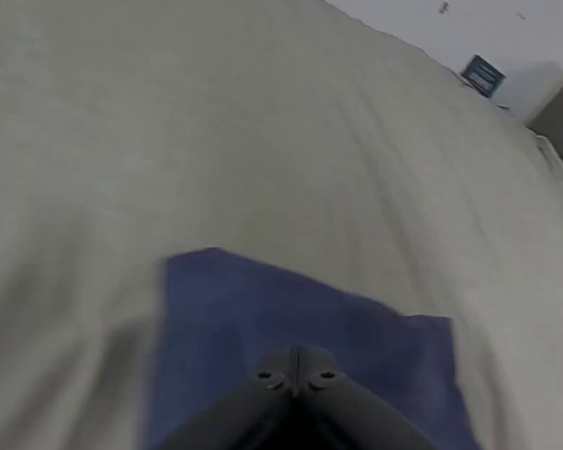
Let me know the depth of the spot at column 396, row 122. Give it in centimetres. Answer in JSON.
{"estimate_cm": 58.4}
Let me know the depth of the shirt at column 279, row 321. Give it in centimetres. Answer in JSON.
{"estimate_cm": 25.0}
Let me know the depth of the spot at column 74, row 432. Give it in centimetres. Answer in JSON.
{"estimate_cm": 15.5}
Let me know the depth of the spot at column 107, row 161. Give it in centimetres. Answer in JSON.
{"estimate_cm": 25.8}
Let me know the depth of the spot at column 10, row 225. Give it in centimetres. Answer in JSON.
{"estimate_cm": 19.4}
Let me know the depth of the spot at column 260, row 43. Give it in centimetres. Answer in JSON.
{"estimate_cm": 50.8}
